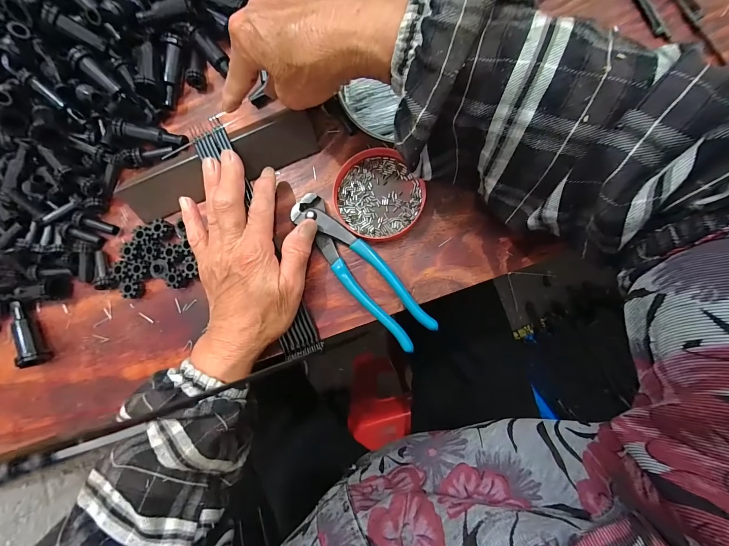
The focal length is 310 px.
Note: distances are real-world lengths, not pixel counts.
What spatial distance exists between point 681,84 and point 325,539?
317 mm

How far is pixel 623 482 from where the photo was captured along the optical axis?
0.14 metres

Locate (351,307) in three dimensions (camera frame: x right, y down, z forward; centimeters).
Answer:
(-1.2, 3.2, 28.0)

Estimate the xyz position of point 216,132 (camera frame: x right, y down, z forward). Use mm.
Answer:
(-133, -126, 276)

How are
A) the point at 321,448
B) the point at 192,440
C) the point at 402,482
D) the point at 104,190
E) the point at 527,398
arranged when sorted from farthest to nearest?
the point at 321,448, the point at 527,398, the point at 104,190, the point at 402,482, the point at 192,440

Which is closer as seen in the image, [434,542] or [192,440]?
[434,542]

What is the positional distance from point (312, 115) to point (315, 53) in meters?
0.11

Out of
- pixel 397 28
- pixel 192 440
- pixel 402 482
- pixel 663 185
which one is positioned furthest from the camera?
pixel 402 482

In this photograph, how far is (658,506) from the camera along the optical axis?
0.404 feet

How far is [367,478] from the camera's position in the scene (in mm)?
255

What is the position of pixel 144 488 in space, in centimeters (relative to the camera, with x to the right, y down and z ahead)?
(-14.5, 14.3, 20.3)

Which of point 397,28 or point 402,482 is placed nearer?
point 397,28

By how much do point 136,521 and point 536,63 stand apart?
35.4cm

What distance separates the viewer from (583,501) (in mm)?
167

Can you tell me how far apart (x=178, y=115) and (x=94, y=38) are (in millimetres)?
99

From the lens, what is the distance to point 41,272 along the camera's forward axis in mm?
305

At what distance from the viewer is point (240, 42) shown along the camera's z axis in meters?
0.20

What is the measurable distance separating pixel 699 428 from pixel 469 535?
120 millimetres

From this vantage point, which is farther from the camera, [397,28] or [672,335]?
[397,28]

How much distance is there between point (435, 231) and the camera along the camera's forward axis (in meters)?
0.28

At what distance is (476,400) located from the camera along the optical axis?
44.9 cm

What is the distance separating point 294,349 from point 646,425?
239 mm

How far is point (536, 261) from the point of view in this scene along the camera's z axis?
102.2cm
